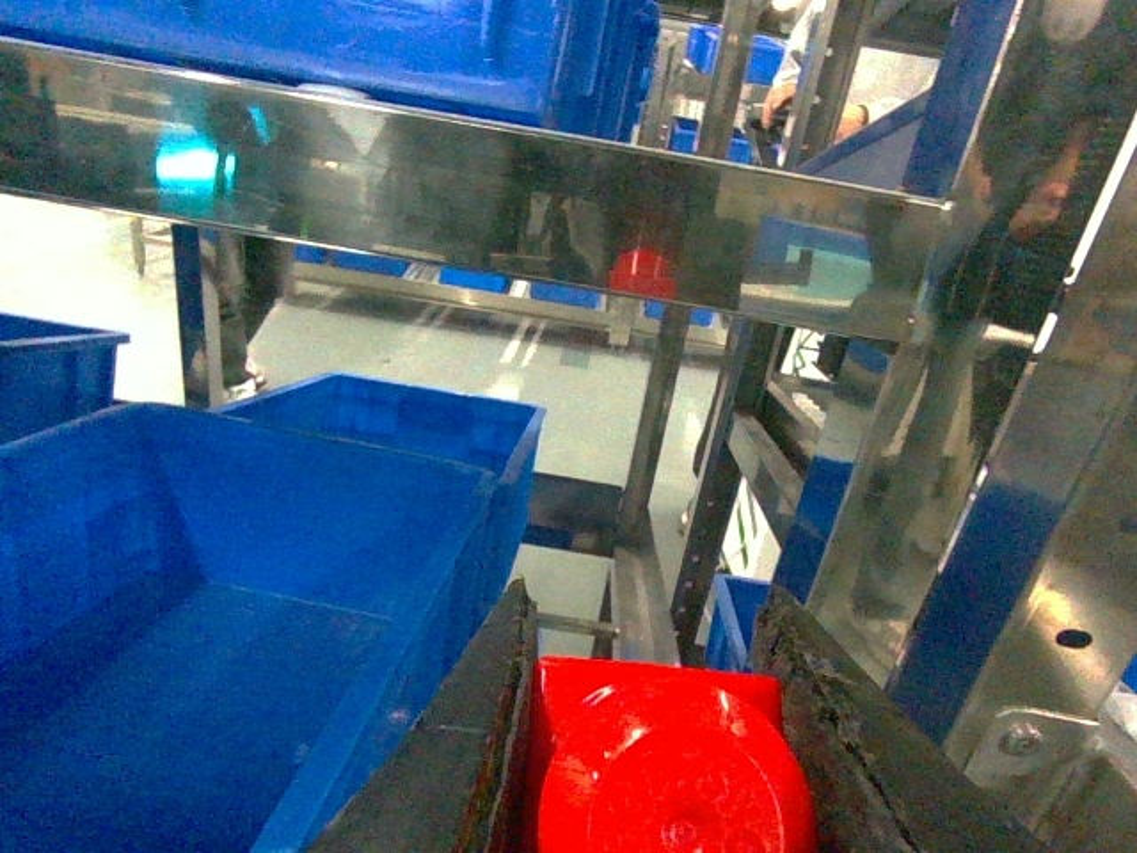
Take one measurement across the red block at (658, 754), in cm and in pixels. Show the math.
Physical span ≈ 2.8 cm
Endpoints: (530, 754), (795, 754)
Span in the image = 795 - 530 = 265 px
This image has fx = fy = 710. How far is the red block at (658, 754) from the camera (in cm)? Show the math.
Distance from the camera = focal length · physical span / span in the image = 710 · 2.8 / 265 = 7.5 cm
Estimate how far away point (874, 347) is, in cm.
21.2
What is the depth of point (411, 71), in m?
0.236
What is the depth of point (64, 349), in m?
0.970
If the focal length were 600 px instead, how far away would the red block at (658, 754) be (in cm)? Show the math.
Distance from the camera = focal length · physical span / span in the image = 600 · 2.8 / 265 = 6.3 cm
